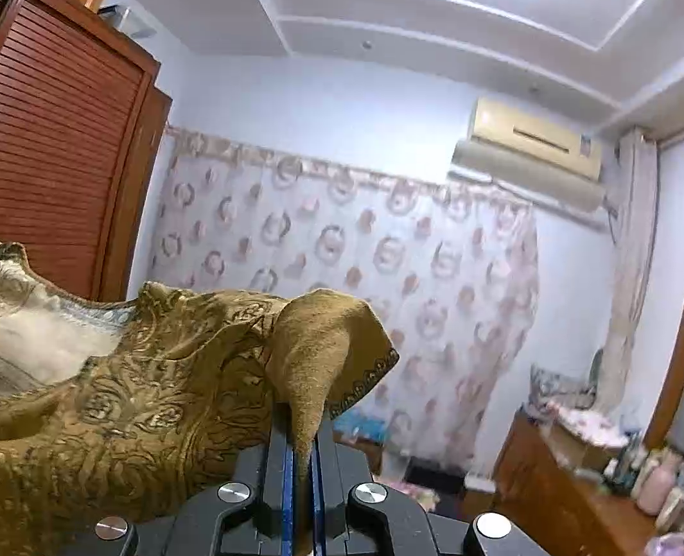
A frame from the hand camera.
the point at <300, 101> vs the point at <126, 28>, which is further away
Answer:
The point at <300, 101>
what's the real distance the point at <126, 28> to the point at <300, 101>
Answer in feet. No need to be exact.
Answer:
4 feet
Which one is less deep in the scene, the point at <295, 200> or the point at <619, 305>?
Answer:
The point at <619, 305>
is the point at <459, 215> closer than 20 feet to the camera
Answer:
Yes
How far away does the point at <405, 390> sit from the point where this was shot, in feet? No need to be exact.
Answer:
7 feet
